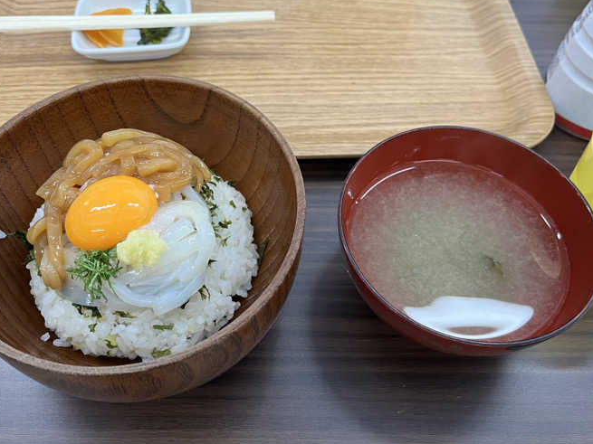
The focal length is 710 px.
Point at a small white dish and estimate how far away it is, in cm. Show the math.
Location: (133, 35)
Endpoints: (71, 33), (190, 12)
Size in pixels = sqrt((190 - 71)^2 + (33 - 12)^2) = 121 px
Actual size: about 8.2 cm
Depth = focal length * actual size / size in pixels = 710 * 8.2 / 121 = 48.1 cm
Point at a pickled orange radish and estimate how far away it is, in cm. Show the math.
Location: (109, 33)
Endpoints: (96, 44), (126, 7)
Size in pixels = sqrt((126 - 96)^2 + (44 - 7)^2) = 48 px
Actual size: about 3.1 cm
Depth = focal length * actual size / size in pixels = 710 * 3.1 / 48 = 45.9 cm
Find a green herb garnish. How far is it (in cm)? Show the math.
Location: (95, 270)
Endpoints: (82, 282), (115, 252)
Size in pixels = sqrt((115 - 82)^2 + (282 - 252)^2) = 45 px
Actual size: about 1.9 cm
Depth = focal length * actual size / size in pixels = 710 * 1.9 / 45 = 30.0 cm
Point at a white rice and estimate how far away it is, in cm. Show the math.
Location: (176, 320)
Endpoints: (56, 345), (255, 251)
Size in pixels = sqrt((255 - 56)^2 + (345 - 251)^2) = 220 px
Actual size: about 10.0 cm
Depth = focal length * actual size / size in pixels = 710 * 10.0 / 220 = 32.3 cm
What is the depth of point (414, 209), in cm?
36.7
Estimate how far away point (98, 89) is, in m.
0.351
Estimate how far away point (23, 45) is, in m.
0.470
